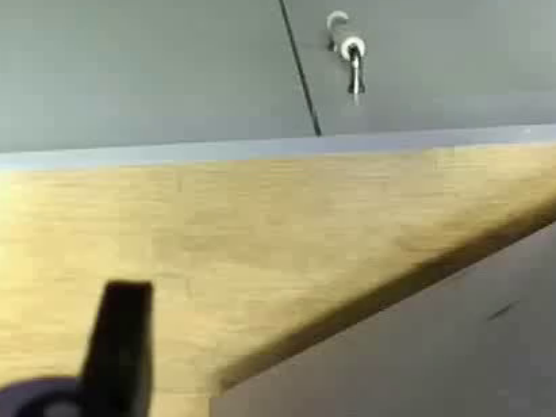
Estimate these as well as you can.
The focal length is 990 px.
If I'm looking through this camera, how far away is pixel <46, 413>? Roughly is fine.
Roughly 116 millimetres.
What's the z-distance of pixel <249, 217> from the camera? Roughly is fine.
The camera is 597 millimetres from pixel <249, 217>.
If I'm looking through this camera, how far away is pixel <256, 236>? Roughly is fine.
Around 602 millimetres.
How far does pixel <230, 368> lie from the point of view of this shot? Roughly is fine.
I'd estimate 640 millimetres.
